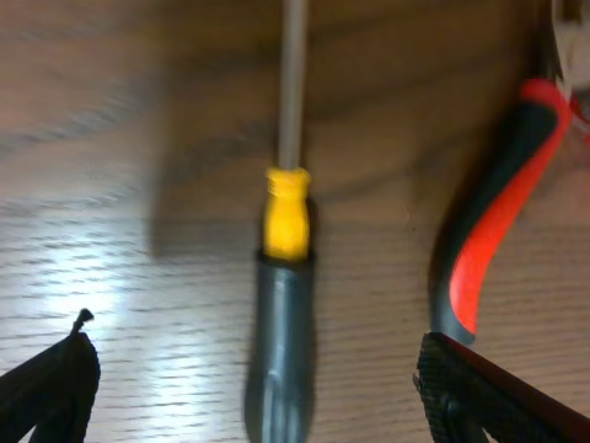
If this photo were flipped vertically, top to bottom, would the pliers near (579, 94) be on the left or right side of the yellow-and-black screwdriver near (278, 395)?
Right.

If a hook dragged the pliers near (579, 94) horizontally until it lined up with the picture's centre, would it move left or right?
Left.

